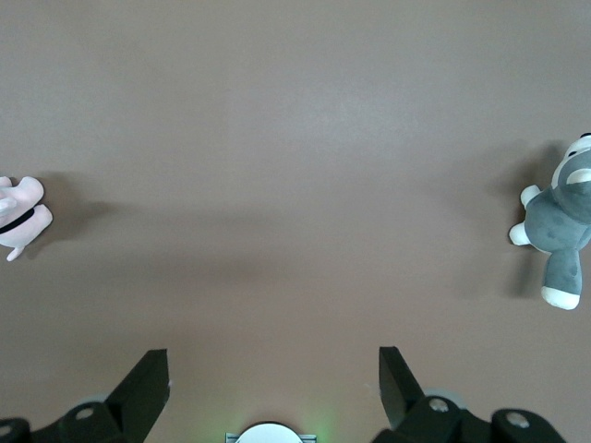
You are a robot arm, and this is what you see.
[INFO] sensor-to-point at [359, 276] distance (inches): 26
[INFO] spatial distance the point at [565, 211] to the point at [352, 195] (inches): 13
[INFO] camera depth of the point at [443, 244] (inches): 26
[INFO] camera depth of the point at [33, 209] (inches): 24
[INFO] range the point at [304, 158] to the point at [33, 209] (inches): 18
[INFO] the point at [352, 195] observed depth (inches): 25
[INFO] measured depth of the point at [565, 211] (inches): 22
[INFO] sensor-to-point at [304, 158] distance (inches): 25
